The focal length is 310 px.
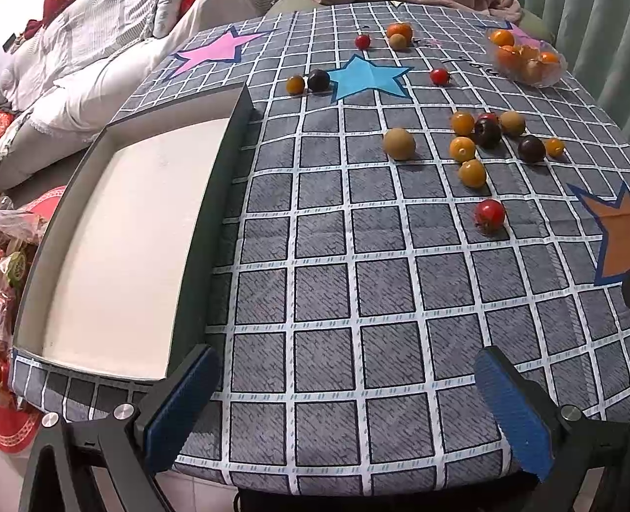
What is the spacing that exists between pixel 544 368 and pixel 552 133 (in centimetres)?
25.7

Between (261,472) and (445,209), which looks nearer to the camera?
(261,472)

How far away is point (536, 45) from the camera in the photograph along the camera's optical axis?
0.283 m

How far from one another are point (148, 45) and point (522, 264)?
1.385 m

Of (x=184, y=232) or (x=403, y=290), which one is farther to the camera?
(x=184, y=232)

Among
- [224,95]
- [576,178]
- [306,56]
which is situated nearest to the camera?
[576,178]

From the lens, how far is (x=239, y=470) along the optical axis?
0.138 meters

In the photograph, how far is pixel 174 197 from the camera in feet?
0.818

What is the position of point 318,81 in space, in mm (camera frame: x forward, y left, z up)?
(298, 1, 192)

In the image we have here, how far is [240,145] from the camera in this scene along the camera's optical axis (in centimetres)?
26.8

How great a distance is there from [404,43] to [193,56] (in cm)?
38.7

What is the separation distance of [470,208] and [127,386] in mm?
281

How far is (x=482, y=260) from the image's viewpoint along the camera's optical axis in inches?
7.15

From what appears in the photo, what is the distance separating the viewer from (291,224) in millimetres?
219

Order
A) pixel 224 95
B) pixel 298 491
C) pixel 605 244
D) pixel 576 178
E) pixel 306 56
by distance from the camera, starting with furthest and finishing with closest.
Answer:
pixel 306 56 → pixel 224 95 → pixel 576 178 → pixel 605 244 → pixel 298 491

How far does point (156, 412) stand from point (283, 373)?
0.343 feet

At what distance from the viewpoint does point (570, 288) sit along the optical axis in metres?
0.158

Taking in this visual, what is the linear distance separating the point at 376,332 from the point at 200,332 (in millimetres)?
107

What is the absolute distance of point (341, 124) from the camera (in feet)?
0.878

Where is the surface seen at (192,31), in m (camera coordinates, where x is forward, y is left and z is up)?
(0.756, 0.431, 0.740)

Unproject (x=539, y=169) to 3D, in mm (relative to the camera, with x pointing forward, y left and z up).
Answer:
(214, -202, 80)

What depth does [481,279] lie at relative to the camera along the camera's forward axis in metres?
0.175

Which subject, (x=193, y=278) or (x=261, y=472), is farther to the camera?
(x=193, y=278)
